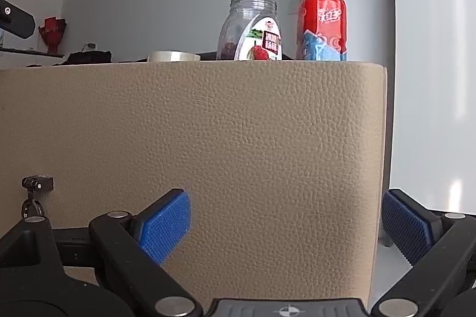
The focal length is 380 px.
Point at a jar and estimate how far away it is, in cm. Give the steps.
Pixel: (249, 36)
Endpoints: (222, 27), (278, 27)
Apparent size = 278 - 222 = 56 px
True size ≈ 7.0 cm
Depth = focal length · true size / apparent size = 380 · 7.0 / 56 = 47.5 cm
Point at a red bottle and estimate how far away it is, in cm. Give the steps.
Pixel: (322, 13)
Endpoints: (298, 15), (346, 15)
Apparent size = 346 - 298 = 48 px
True size ≈ 8.0 cm
Depth = focal length · true size / apparent size = 380 · 8.0 / 48 = 63.3 cm
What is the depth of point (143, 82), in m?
0.20
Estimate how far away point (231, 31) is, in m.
0.45
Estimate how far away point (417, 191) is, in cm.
107.4
